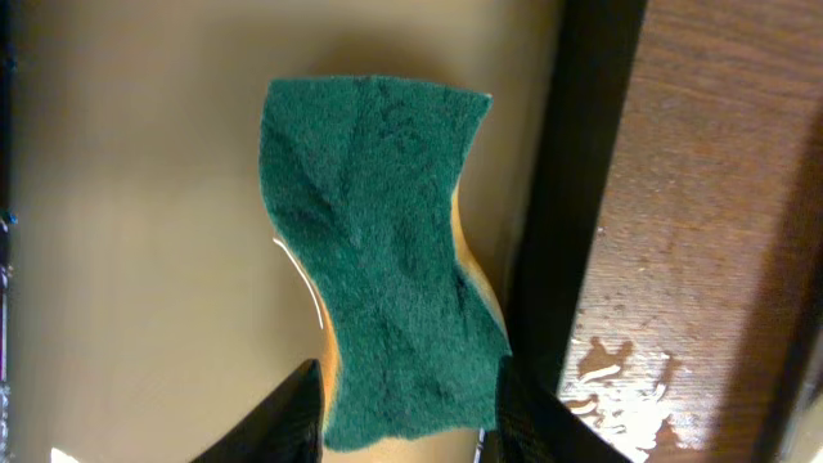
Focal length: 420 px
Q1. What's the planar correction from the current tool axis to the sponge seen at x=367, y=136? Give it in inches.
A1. Left by 0.5 inches; up by 1.8 inches.

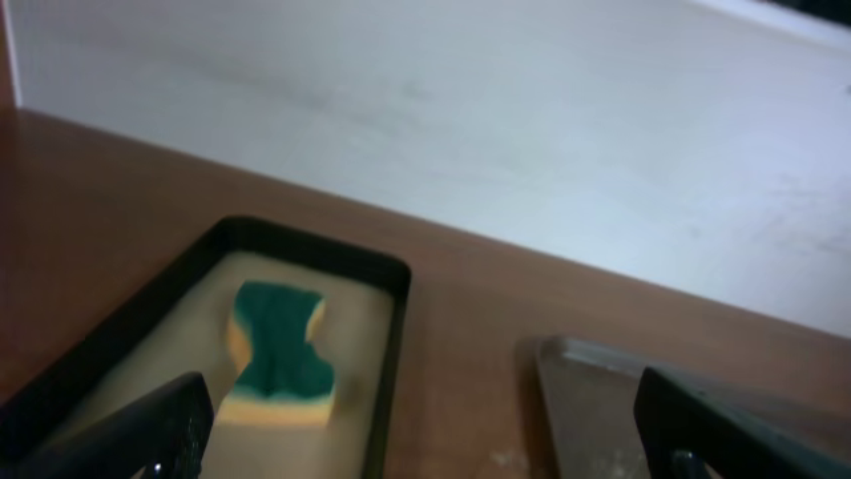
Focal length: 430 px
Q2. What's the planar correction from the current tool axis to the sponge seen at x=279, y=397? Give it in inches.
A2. Left by 3.6 inches; down by 5.1 inches.

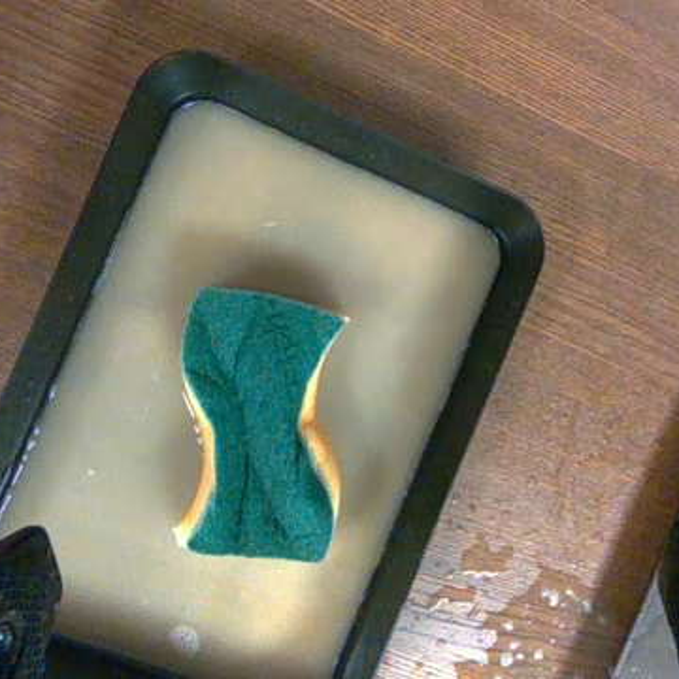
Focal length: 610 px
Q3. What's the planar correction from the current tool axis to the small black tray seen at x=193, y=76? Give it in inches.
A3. Left by 3.0 inches; up by 2.3 inches.

